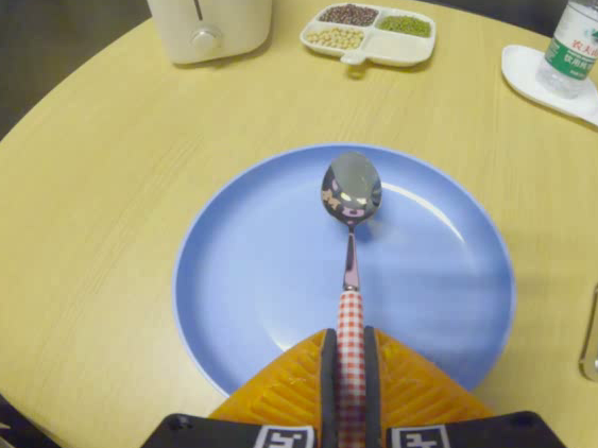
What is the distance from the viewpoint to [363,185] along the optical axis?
0.21 metres

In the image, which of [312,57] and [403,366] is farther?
[312,57]

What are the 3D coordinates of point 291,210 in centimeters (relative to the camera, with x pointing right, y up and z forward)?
(-0.6, 1.1, 24.9)

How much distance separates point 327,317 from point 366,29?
390 millimetres

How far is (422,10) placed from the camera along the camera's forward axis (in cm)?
43.4

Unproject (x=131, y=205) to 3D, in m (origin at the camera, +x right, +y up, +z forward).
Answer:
(-0.149, 0.016, 0.282)

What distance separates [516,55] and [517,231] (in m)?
0.32

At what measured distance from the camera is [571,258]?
8.42 inches

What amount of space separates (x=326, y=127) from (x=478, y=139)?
0.471 feet

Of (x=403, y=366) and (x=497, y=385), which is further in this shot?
(x=497, y=385)

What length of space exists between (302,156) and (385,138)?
8.8cm

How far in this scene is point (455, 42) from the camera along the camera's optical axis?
375mm

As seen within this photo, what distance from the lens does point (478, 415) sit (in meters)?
0.07

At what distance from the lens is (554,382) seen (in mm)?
168

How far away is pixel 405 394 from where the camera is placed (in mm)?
92

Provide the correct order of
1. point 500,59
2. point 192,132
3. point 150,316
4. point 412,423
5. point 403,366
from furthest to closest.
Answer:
point 500,59 → point 192,132 → point 150,316 → point 403,366 → point 412,423

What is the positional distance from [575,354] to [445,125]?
0.848 feet

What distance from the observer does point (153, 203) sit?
11.05 inches

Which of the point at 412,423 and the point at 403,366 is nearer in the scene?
the point at 412,423

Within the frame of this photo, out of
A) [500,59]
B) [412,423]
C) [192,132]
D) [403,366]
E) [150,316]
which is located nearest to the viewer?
[412,423]

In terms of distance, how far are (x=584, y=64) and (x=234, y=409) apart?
461mm

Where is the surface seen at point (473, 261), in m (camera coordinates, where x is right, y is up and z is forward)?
(0.115, -0.031, 0.211)

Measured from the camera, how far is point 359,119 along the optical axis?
30.7 centimetres
